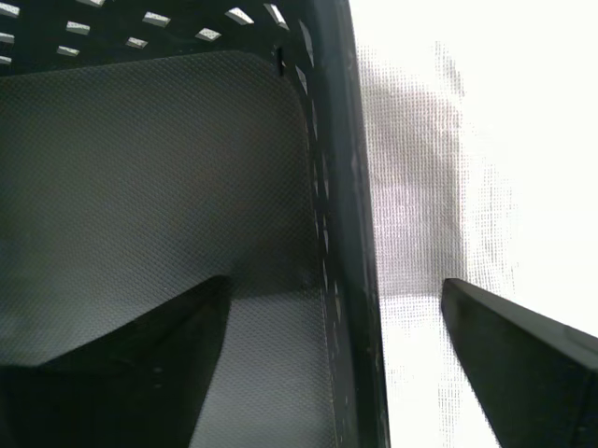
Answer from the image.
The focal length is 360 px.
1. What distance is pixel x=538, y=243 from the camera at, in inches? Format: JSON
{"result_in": 4.3}
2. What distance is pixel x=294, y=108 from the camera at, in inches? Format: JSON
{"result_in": 4.1}
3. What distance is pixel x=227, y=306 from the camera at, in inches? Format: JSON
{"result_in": 4.1}
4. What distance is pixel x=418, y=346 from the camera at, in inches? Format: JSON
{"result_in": 4.5}
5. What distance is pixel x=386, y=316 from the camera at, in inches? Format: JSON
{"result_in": 4.5}
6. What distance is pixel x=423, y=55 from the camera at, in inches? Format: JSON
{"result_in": 4.1}
